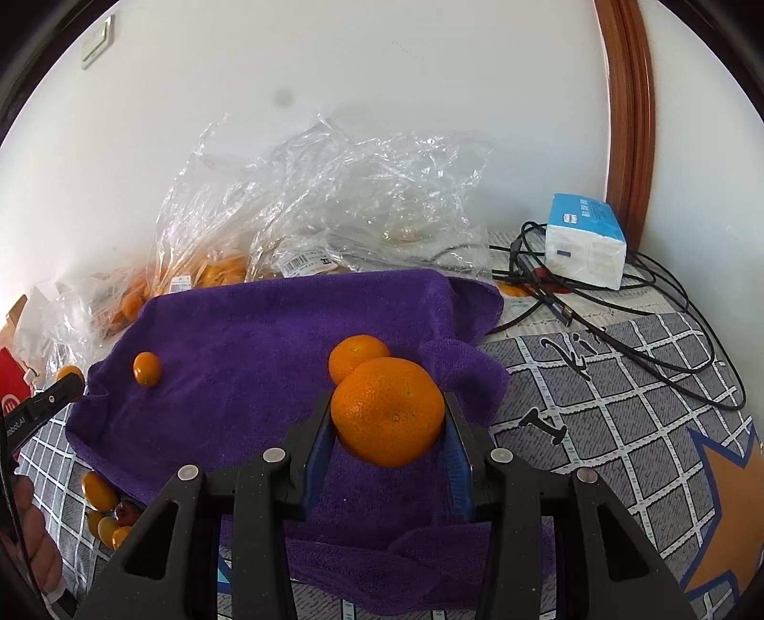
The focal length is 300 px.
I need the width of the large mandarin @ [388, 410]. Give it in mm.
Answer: 40 mm
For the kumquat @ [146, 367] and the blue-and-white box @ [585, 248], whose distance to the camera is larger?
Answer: the blue-and-white box
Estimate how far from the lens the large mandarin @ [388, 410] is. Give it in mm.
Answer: 94 mm
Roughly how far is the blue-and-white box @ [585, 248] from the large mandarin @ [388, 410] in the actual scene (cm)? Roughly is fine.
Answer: 26 cm
